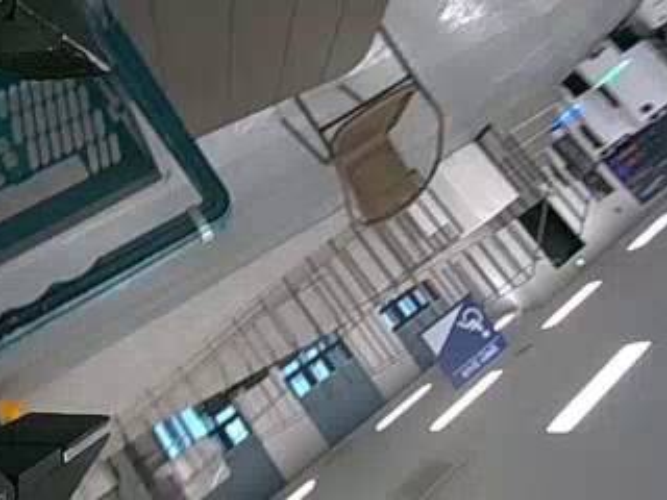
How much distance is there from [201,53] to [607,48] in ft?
20.039

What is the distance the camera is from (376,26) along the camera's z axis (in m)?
0.683

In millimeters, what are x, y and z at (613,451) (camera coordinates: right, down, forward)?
(1886, 1358, 3015)

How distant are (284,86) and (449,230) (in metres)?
5.050

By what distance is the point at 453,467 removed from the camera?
4391mm

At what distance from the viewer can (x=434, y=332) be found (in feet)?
13.269

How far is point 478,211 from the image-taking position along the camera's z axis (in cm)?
540.4

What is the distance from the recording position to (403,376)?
341.46 inches

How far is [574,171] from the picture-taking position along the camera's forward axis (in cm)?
628.8

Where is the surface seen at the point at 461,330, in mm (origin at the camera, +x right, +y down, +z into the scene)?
(1161, 730, 4098)

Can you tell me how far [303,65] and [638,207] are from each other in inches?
293.04

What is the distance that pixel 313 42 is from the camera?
2.027 ft

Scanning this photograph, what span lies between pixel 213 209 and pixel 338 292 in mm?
5230

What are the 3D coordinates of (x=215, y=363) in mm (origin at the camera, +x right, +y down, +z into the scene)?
(-1270, 1230, 4853)

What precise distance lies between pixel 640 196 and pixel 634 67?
87.50 inches

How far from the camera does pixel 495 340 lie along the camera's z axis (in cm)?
411.8

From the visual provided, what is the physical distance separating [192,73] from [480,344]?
3990 millimetres

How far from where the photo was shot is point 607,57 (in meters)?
5.206
